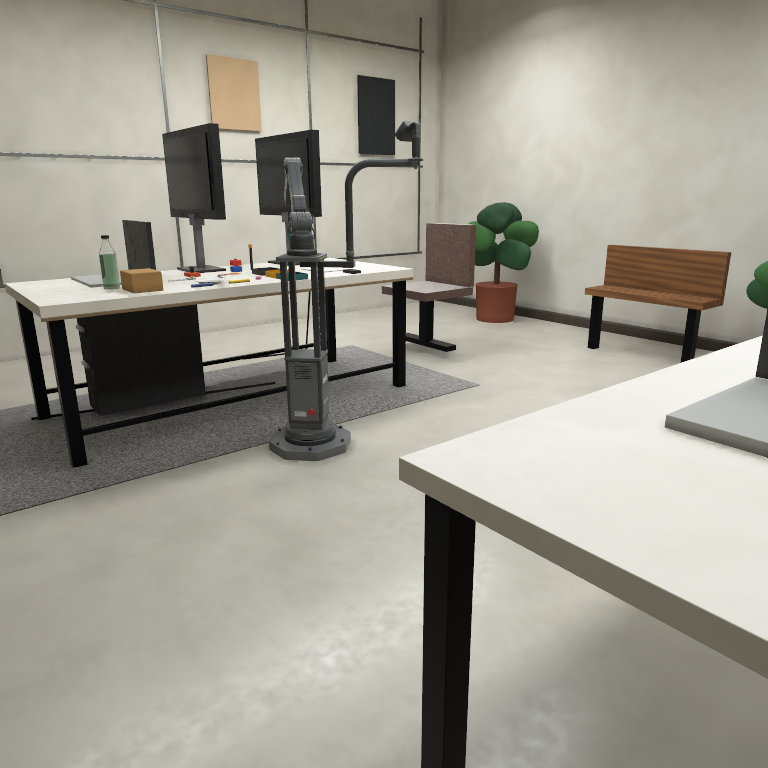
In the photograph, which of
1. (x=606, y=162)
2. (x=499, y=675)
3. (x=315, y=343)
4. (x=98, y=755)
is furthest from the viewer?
(x=606, y=162)

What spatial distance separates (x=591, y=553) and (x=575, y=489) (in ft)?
0.536

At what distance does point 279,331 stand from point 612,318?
295.3 centimetres

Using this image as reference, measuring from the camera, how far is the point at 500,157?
6024 mm

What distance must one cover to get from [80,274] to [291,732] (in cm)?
428.7

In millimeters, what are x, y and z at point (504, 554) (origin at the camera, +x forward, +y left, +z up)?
(2064, -406, -575)

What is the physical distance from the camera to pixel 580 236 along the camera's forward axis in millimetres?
5492

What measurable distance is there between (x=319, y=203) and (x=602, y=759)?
3.085 metres

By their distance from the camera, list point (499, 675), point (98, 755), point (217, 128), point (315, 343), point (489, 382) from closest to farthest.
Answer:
point (98, 755), point (499, 675), point (315, 343), point (217, 128), point (489, 382)

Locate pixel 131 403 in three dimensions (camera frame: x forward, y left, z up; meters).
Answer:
(3.425, 1.413, -0.109)

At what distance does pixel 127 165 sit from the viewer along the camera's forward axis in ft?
15.603

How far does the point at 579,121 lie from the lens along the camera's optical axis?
5290mm

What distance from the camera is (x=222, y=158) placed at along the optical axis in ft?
17.064

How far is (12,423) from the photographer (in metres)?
3.276

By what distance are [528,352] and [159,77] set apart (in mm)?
3566

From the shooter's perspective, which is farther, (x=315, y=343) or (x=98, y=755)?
(x=315, y=343)

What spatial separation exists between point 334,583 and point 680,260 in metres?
3.633

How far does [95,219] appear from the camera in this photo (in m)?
4.703

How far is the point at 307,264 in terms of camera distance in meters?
2.671

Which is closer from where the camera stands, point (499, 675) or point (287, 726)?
point (287, 726)

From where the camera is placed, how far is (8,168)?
4288 mm

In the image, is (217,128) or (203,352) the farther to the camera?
(203,352)

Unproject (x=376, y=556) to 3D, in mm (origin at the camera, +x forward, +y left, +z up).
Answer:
(2057, 25, -580)
